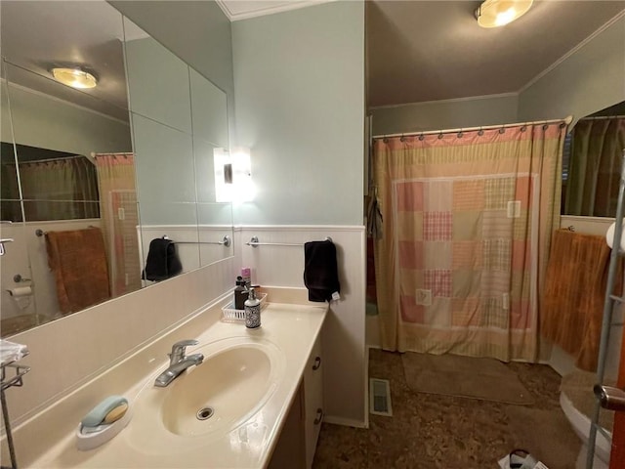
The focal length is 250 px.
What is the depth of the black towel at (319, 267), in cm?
138.8
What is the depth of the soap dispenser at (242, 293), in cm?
132.9
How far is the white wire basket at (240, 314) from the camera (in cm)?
131.5
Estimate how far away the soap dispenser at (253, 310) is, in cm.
121.0
